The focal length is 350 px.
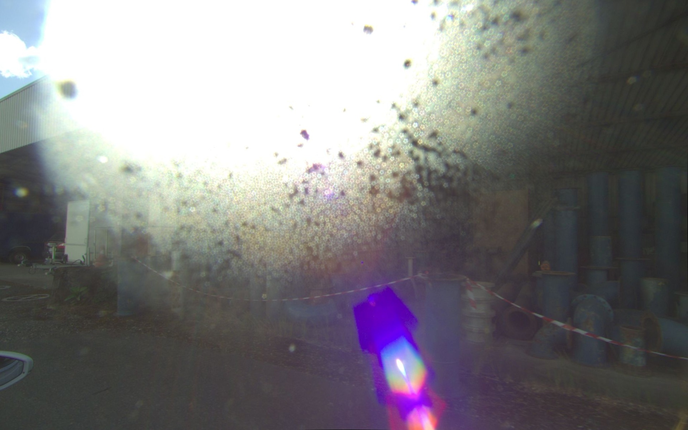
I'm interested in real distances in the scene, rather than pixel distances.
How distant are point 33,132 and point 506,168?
56.3 feet

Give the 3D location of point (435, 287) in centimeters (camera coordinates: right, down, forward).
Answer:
(229, 159, 890)

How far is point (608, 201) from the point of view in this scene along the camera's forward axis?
6.21 m

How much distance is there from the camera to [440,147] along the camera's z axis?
13.6 meters

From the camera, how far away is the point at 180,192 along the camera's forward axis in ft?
32.4

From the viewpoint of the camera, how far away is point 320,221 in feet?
51.5

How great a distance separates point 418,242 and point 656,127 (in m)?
8.22

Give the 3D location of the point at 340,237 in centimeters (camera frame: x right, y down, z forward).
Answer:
(-19, 76, 1728)

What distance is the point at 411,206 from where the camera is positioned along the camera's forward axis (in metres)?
19.3

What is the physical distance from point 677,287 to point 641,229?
3.27ft

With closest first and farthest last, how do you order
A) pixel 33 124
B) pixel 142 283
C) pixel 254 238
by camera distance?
pixel 142 283, pixel 254 238, pixel 33 124

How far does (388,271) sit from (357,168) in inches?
378

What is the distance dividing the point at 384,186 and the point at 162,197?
480 inches

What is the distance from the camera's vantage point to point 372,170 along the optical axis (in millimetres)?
17305

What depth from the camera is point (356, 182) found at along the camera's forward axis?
1995cm

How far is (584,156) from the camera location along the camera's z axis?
44.1 feet

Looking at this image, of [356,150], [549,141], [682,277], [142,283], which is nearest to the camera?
[682,277]

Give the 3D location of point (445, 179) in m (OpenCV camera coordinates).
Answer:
(5.23, -2.11, 18.23)

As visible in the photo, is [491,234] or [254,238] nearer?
[254,238]

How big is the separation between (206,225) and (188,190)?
1118mm

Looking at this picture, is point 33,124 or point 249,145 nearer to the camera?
point 33,124

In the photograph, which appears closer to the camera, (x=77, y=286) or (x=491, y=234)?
(x=77, y=286)

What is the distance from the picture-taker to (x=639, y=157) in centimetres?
1327
